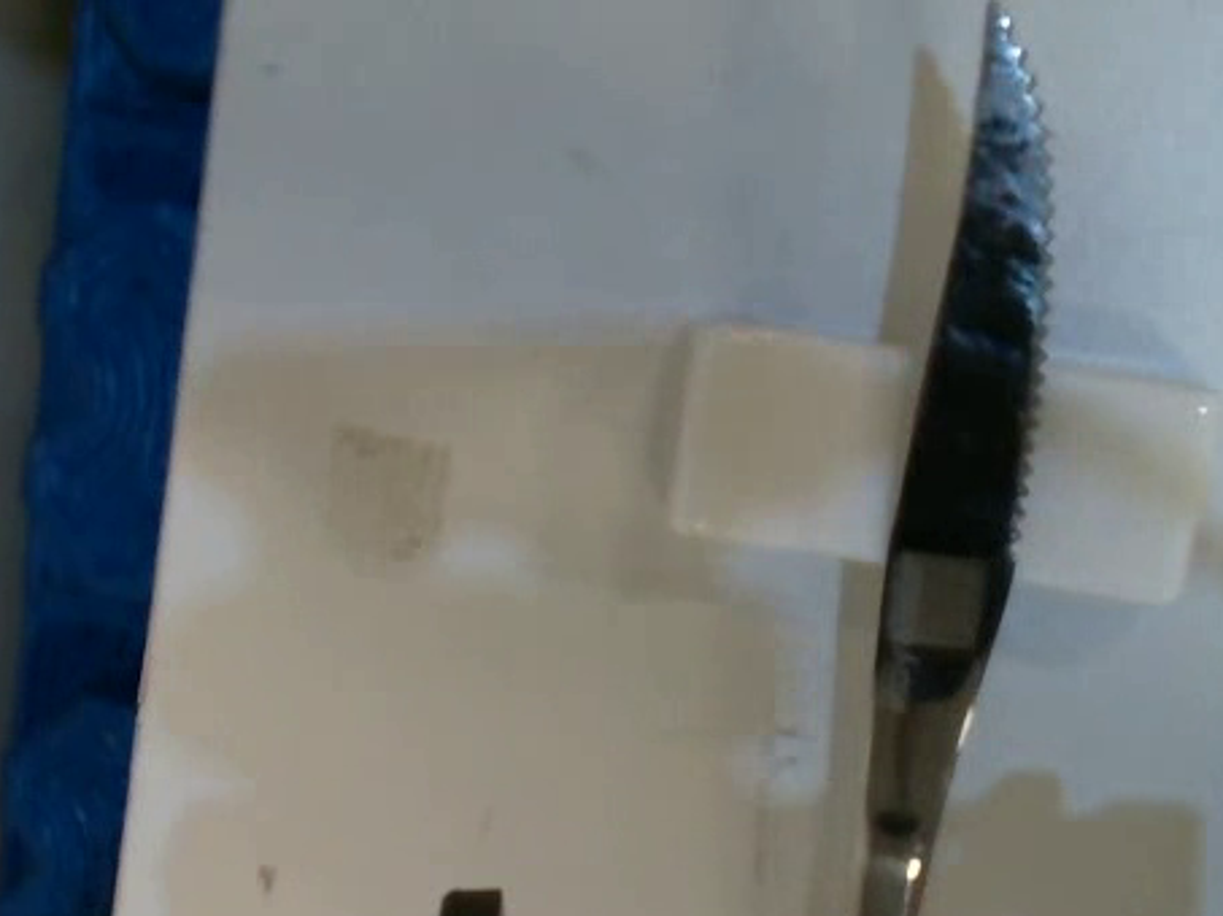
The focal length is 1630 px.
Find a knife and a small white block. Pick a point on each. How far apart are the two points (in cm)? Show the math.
Knife: at (943, 679), depth ≈ 24.7 cm
Small white block: at (778, 476), depth ≈ 24.0 cm
Gap in the image plane ≈ 4.0 cm
Depth gap = 24.7 − 24.0 = 0.7 cm
Distance = √(gap in the image plane² + depth gap²) = √(4.0² + 0.7²) = 4.1 cm
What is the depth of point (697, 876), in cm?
26.7
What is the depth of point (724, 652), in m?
0.259
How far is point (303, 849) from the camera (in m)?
0.277
